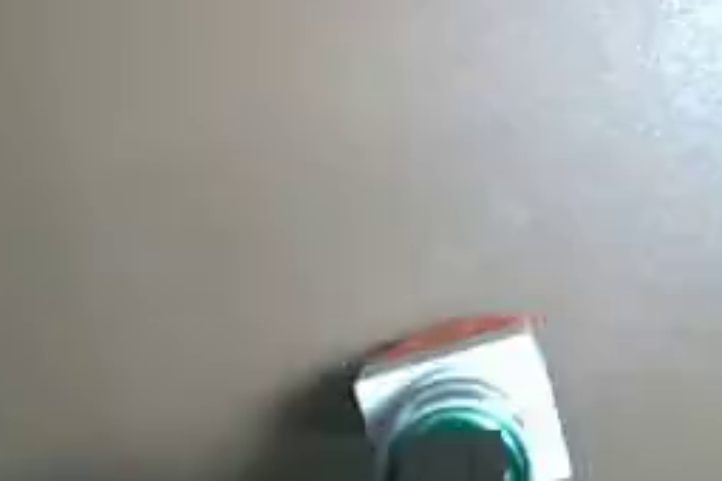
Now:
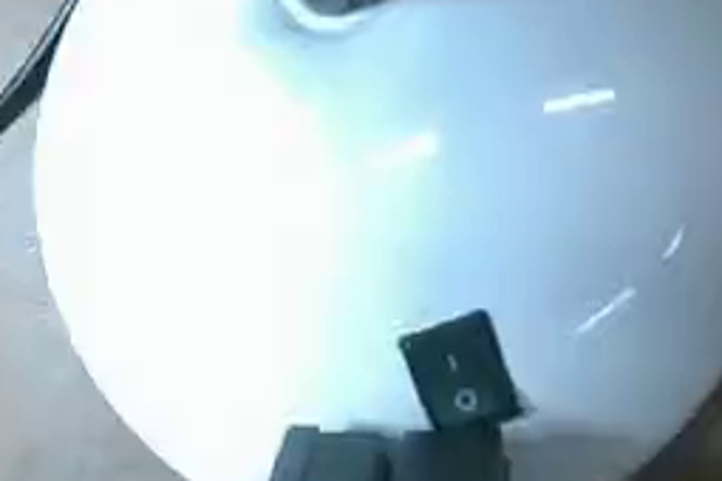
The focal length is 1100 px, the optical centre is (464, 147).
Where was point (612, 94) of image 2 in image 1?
out of view
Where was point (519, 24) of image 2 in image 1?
out of view
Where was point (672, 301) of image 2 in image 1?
out of view
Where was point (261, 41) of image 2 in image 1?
out of view
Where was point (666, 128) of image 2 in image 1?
out of view
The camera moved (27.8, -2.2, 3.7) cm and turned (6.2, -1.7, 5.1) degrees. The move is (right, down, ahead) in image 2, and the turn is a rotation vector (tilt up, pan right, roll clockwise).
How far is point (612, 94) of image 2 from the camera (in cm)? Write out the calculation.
Match in image 1: out of view, so can't triangulate
Depth ≈ 19.2 cm
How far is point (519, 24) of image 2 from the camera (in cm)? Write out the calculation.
Match in image 1: out of view, so can't triangulate
Depth ≈ 19.1 cm
